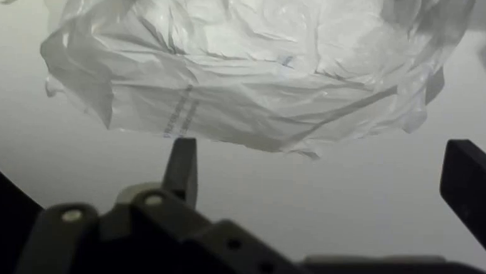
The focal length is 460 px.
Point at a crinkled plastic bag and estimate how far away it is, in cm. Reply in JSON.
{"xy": [275, 53], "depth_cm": 46.2}
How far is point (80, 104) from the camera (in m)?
0.391
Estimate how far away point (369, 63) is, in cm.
44.7
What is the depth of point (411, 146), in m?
0.507
